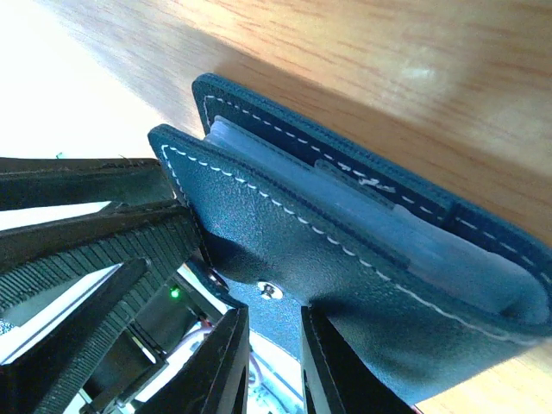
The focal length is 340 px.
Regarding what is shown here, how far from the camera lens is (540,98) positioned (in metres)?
0.035

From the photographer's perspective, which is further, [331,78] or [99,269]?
[99,269]

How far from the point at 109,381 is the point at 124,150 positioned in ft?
0.863

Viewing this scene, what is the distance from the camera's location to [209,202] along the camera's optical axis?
77mm

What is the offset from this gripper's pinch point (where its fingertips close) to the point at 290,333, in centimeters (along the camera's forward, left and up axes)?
(1.8, -0.5, -0.9)

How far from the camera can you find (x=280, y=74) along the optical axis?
6.0 cm

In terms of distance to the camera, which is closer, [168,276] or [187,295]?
[168,276]

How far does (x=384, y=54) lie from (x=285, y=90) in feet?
0.071

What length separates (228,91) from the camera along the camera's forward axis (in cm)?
6.8

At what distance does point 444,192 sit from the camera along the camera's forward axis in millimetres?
50

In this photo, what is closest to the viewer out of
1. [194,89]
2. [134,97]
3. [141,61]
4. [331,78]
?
[331,78]

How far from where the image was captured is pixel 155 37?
8.1 centimetres

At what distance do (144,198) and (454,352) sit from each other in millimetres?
90

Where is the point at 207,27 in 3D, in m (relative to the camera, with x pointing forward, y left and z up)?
(0.065, 0.013, 0.034)

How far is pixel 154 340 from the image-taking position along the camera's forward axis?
0.373 metres

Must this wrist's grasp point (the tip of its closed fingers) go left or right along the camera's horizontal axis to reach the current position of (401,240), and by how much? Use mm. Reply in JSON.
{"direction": "right", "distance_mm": 19}

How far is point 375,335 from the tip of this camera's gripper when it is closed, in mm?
34

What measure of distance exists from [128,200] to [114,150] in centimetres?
12.0

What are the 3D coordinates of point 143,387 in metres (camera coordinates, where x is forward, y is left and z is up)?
(0.352, 0.136, -0.192)

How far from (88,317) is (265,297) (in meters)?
0.048

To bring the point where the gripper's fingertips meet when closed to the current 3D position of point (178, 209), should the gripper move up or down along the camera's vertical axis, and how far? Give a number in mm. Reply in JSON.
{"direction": "up", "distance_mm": 33}

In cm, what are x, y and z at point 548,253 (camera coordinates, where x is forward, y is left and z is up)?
(4.5, -3.7, -0.7)

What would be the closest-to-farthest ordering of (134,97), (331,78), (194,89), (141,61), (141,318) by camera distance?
(331,78) → (194,89) → (141,61) → (134,97) → (141,318)

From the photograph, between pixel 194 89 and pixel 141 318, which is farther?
pixel 141 318

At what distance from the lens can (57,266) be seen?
68 mm

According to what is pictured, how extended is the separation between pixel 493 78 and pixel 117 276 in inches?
3.54

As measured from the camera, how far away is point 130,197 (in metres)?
0.102
